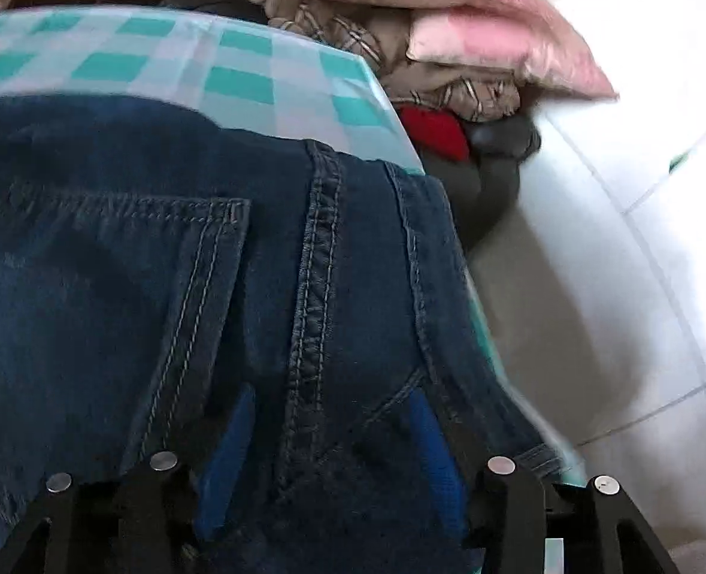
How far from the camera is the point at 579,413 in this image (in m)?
0.693

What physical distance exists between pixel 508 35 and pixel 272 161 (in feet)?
2.310

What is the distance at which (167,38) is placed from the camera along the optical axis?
267 mm

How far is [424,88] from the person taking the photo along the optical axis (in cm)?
65.1

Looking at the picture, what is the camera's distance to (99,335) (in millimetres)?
98

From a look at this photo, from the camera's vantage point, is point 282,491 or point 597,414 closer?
point 282,491

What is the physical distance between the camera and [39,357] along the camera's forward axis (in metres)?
0.085

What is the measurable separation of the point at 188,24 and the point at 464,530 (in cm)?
46.5

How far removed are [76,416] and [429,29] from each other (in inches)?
29.96

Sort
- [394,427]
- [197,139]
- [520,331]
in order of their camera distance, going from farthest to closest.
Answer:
[520,331] → [197,139] → [394,427]

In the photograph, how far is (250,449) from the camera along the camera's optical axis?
0.326 ft

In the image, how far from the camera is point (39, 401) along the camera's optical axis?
7.9cm

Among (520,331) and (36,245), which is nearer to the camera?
(36,245)

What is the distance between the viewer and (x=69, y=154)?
0.114 m

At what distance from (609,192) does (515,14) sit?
17.12 inches

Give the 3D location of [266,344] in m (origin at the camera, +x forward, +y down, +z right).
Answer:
(0.119, 0.019, -0.029)

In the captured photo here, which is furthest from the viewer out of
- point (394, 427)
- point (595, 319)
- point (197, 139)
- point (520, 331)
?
point (520, 331)

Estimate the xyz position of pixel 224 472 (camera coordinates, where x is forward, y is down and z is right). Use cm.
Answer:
(7.7, 4.5, -3.1)

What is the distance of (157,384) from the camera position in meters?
0.099

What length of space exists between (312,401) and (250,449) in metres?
0.026

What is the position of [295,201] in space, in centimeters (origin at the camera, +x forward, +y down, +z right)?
(14.5, -3.5, -2.3)

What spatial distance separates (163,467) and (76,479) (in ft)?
0.129

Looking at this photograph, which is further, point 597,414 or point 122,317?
point 597,414
